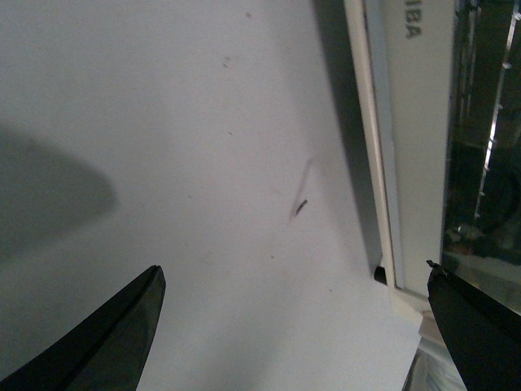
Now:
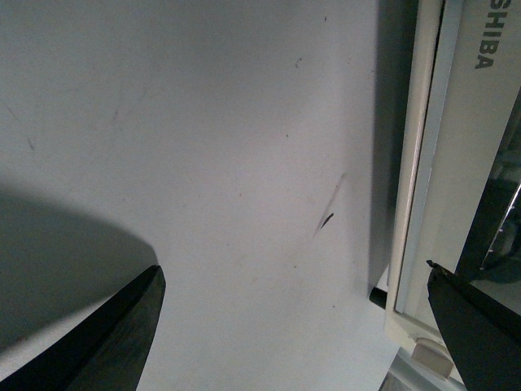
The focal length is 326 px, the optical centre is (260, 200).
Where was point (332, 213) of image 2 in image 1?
[305, 200]
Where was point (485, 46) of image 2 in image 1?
[410, 16]
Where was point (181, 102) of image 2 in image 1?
[103, 120]
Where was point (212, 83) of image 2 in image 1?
[133, 97]
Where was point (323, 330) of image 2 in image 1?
[324, 315]
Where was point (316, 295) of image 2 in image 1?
[306, 281]
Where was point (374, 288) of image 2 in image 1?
[377, 267]
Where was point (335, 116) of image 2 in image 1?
[285, 106]
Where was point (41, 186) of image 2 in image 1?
out of view
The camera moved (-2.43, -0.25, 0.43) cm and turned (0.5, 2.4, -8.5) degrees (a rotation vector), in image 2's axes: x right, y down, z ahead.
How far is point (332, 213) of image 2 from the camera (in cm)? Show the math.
In image 1: (305, 200)
Lens distortion: small
Without the rotation = (305, 200) rotated by (-0.5, -2.4, 8.5) degrees = (291, 208)
Parallax in x = 291 − 332 = -41 px
Pixels from centre = 291 − 260 = 31 px
Depth = (focal length × move right − pixels from centre × move ahead) ÷ parallax = (326 × (-2.43) − 31 × 0.43) ÷ (-41) = (-792.18 − 13.33) ÷ (-41) = -805.51 ÷ (-41) = 19.6 cm
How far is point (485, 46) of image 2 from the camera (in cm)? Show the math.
In image 1: (410, 16)
Lens distortion: small
Without the rotation = (410, 16) rotated by (-0.5, -2.4, 8.5) degrees = (418, 46)
Parallax in x = 418 − 485 = -67 px
Pixels from centre = 418 − 260 = 158 px
Depth = (focal length × move right − pixels from centre × move ahead) ÷ parallax = (326 × (-2.43) − 158 × 0.43) ÷ (-67) = (-792.18 − 67.94) ÷ (-67) = -860.12 ÷ (-67) = 12.8 cm
